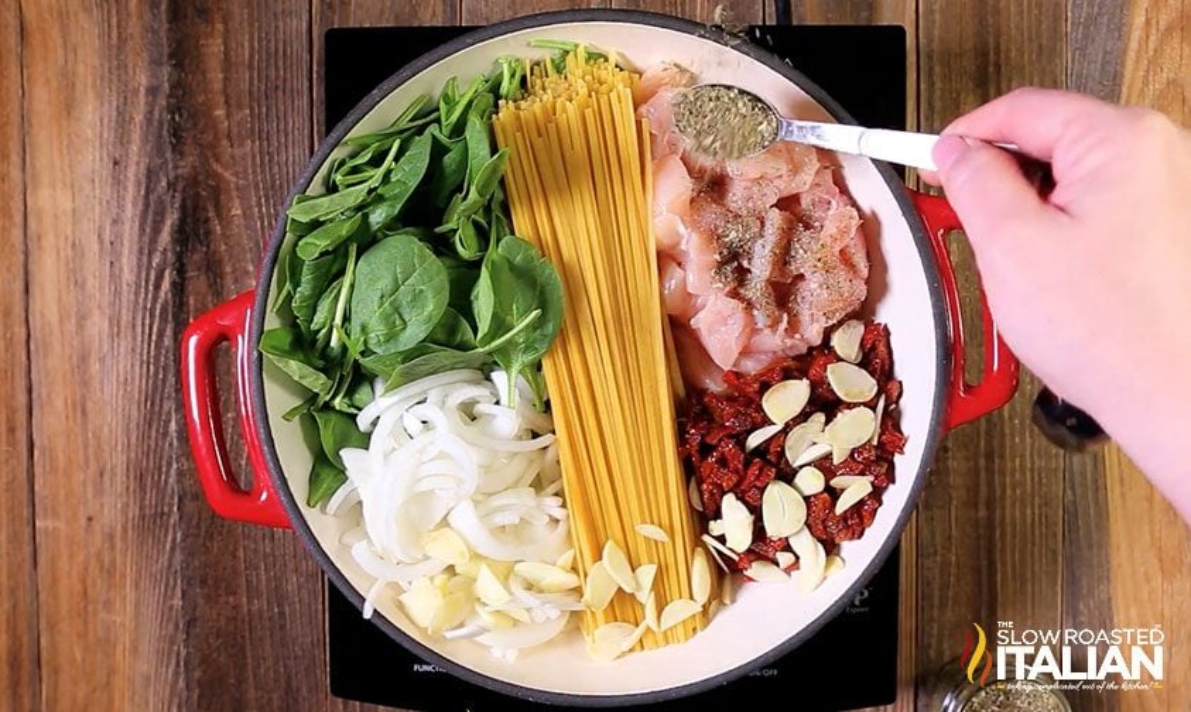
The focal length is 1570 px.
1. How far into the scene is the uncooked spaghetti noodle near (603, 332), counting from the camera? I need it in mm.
662
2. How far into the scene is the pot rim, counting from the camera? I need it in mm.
643
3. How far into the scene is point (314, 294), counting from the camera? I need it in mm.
644
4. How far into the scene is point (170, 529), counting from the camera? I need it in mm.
747
